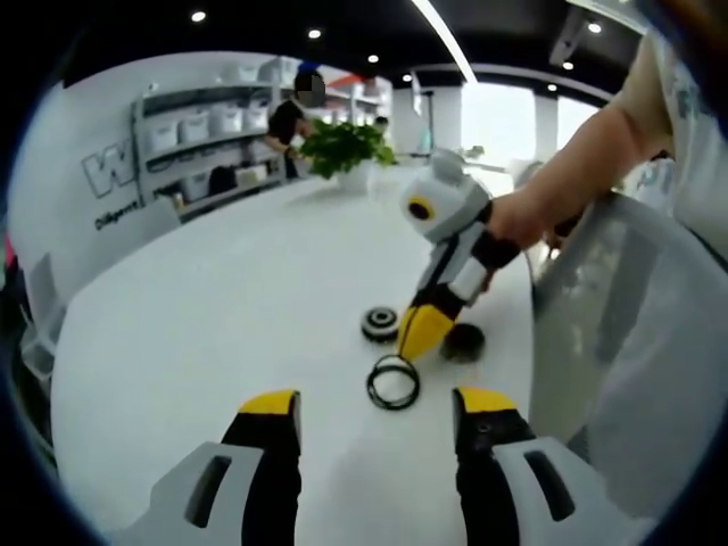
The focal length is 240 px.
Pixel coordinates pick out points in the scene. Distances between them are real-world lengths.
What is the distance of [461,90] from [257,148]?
14.083 feet

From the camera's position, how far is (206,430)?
14.8cm

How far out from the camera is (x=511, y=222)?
0.690 feet

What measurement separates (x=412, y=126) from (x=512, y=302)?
5.250 metres

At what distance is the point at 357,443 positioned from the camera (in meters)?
0.153

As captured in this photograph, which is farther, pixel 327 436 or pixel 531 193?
pixel 531 193

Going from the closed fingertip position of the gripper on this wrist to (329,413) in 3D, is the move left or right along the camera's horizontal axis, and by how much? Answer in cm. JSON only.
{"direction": "left", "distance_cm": 3.9}

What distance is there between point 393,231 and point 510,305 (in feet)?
0.984

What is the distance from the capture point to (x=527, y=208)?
20.6 cm

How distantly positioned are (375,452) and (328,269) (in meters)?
0.286

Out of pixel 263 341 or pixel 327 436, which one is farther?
pixel 263 341

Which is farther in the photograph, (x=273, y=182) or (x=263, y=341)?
(x=273, y=182)

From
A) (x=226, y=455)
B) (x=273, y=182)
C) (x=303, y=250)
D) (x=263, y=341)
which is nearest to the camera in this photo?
(x=226, y=455)

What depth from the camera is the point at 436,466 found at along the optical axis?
131mm

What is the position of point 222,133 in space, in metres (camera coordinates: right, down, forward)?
(-1.314, -1.288, 1.537)

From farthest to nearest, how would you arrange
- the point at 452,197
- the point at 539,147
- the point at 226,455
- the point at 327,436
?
the point at 539,147 > the point at 452,197 > the point at 327,436 > the point at 226,455

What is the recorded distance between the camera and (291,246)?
1.550 feet

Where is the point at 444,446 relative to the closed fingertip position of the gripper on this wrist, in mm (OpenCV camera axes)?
(50, 65, 29)

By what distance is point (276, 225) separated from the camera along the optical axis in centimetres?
60.8

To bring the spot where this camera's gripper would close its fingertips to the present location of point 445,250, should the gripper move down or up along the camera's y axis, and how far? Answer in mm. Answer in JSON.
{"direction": "up", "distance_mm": 88}

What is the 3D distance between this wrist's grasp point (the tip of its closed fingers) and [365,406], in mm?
81

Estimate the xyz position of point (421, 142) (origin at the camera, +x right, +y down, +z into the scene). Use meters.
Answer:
(0.437, -1.225, 1.881)

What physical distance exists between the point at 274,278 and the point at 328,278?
3.58 inches

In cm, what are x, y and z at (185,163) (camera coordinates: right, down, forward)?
(-188.3, -118.6, 169.7)

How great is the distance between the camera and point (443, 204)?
204 millimetres

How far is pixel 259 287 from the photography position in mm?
347

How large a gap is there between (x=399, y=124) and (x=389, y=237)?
16.835 ft
